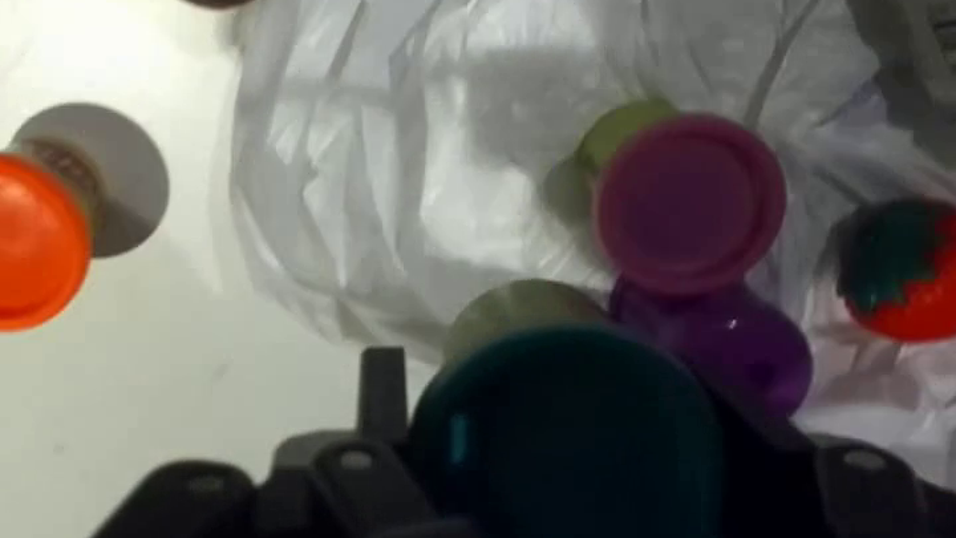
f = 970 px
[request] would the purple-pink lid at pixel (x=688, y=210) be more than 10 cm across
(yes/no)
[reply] no
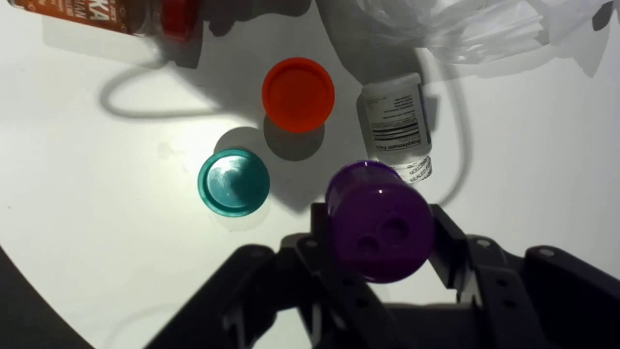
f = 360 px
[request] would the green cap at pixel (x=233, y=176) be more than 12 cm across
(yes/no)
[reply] no
